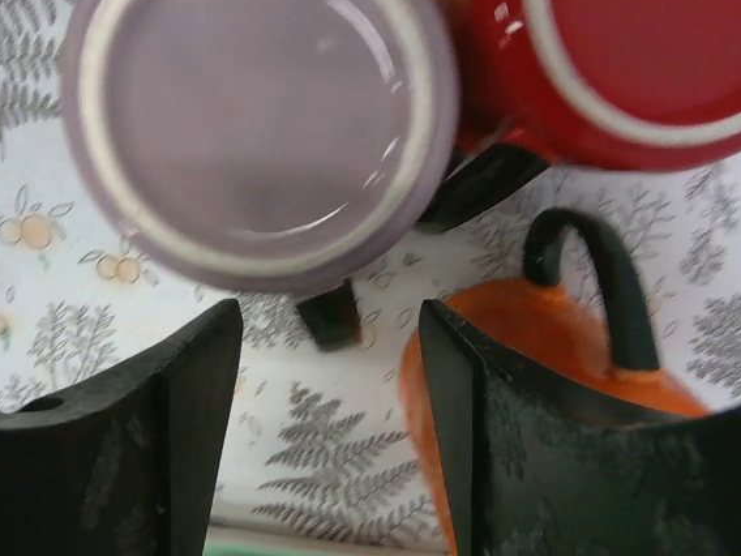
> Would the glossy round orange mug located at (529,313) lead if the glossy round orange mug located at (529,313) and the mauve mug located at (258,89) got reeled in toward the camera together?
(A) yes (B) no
B
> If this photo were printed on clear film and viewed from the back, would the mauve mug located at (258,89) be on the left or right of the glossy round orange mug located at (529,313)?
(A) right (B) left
A
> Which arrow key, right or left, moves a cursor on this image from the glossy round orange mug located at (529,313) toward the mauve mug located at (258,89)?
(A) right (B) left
B
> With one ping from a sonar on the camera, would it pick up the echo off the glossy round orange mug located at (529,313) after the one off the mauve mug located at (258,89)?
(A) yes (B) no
A
